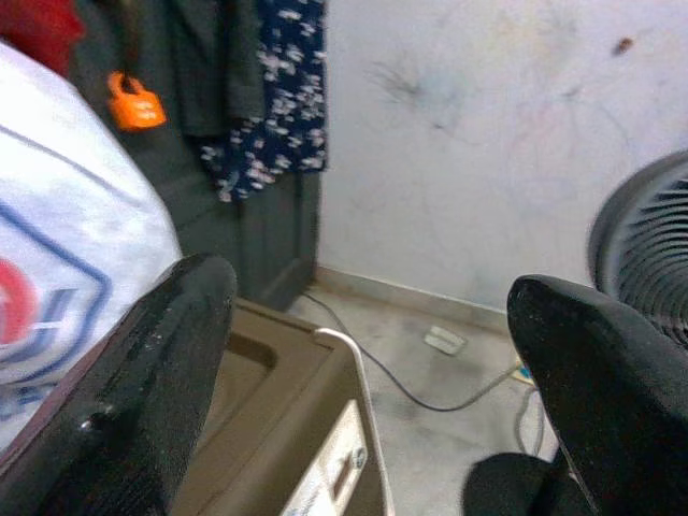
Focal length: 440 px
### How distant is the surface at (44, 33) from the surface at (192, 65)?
45.8cm

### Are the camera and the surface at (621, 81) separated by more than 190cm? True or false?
false

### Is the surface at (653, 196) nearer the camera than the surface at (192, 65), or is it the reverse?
the surface at (653, 196)

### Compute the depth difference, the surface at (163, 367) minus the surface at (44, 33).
-22.4cm

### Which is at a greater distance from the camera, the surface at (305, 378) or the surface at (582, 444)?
the surface at (305, 378)

